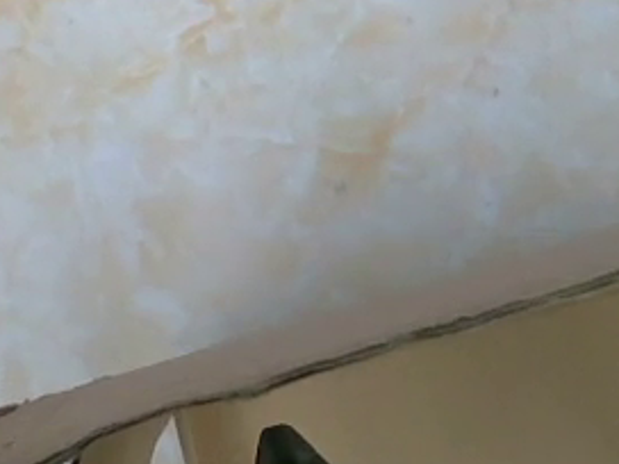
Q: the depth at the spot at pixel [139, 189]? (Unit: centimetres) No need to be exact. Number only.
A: 39
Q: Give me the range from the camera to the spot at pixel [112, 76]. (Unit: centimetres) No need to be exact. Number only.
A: 41
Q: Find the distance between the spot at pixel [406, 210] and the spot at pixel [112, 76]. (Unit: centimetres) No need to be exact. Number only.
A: 15
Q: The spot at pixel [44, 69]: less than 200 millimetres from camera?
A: No.
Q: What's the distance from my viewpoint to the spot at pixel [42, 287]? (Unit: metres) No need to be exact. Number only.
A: 0.37
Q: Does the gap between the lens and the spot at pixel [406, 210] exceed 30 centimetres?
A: Yes.
